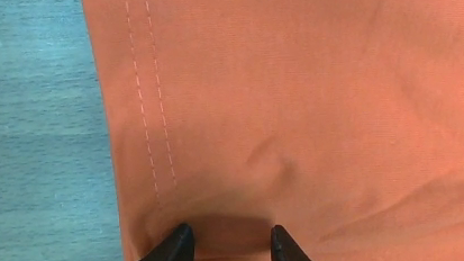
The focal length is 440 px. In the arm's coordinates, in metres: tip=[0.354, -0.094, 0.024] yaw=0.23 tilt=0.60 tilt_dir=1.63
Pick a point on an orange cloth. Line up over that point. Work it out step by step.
Orange cloth: at (391, 104)
Spot straight below the gripper: (227, 226)
Error right in the image ≈ 0.057 m
Error up in the image ≈ 0.042 m
Image right, in the arm's axes = (cos(yaw), sin(yaw)) = (cos(0.23), sin(0.23)) = (0.974, 0.228)
Image up, in the arm's axes = (-sin(yaw), cos(yaw)) = (-0.228, 0.974)
Move = error right × image right + error up × image up = 0.057 × (0.974, 0.228) + 0.042 × (-0.228, 0.974) = (0.046, 0.054) m
New position = tip + move = (0.354, -0.094) + (0.046, 0.054) = (0.400, -0.040) m
Length of the move = √(0.046² + 0.054²) = 0.071 m
Lined up to begin with (within 0.02 m)? 0.071 ≥ 0.02, so no
